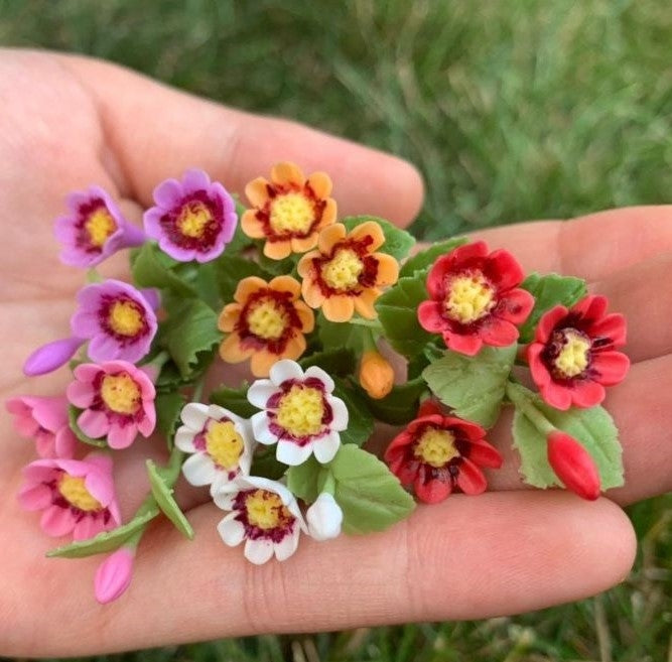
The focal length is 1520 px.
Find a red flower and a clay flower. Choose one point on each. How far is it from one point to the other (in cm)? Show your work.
Red flower: at (476, 298), depth ≈ 19.4 cm
Clay flower: at (441, 455), depth ≈ 20.3 cm
Offset across the image ≈ 2.1 cm
Depth offset = 20.3 − 19.4 = 0.9 cm
Straight-line distance = √(offset across the image² + depth offset²) = √(2.1² + 0.9²) = 2.3 cm
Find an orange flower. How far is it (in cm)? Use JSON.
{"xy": [265, 323], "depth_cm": 20.6}
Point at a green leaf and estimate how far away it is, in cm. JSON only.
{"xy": [574, 426], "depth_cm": 19.8}
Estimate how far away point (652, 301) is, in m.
0.212
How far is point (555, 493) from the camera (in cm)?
20.3
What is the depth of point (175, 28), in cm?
30.9
